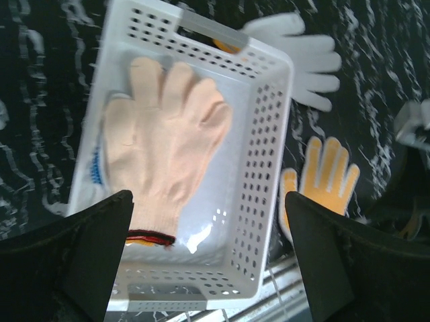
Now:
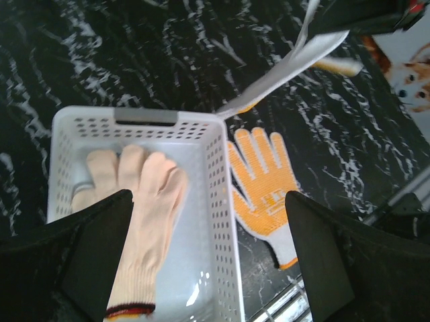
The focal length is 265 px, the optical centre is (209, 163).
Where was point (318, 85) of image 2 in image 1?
[380, 58]
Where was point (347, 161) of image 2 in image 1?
[383, 146]
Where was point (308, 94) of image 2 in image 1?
[368, 65]
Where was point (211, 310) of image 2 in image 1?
[221, 257]
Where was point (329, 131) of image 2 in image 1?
[376, 111]
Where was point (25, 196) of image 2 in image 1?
[52, 89]
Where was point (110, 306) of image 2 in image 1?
[130, 229]
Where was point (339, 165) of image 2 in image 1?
[374, 148]
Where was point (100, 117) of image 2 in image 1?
[162, 15]
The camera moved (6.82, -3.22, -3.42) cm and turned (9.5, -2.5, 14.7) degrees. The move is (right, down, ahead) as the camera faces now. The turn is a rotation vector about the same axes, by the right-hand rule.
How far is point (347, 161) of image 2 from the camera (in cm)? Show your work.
Match in image 1: (383, 146)
Lens distortion: small
Corrected for the turn = (383, 146) rotated by (-9.5, 2.5, -14.7) degrees = (393, 144)
Parallax in x = 393 - 347 = 46 px
Pixels from centre = 393 - 209 = 184 px
Depth = (focal length * move right - pixels from centre * move ahead) / parallax = (265 * 6.82 - 184 * (-3.42)) / 46 = (1807.3 - (-629.28)) / 46 = 2436.58 / 46 = 53.0 cm
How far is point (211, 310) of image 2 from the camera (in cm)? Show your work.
Match in image 1: (221, 257)
Lens distortion: small
Corrected for the turn = (221, 257) rotated by (-9.5, 2.5, -14.7) degrees = (265, 302)
Parallax in x = 265 - 211 = 54 px
Pixels from centre = 265 - 209 = 56 px
Depth = (focal length * move right - pixels from centre * move ahead) / parallax = (265 * 6.82 - 56 * (-3.42)) / 54 = (1807.3 - (-191.52)) / 54 = 1998.82 / 54 = 37.0 cm
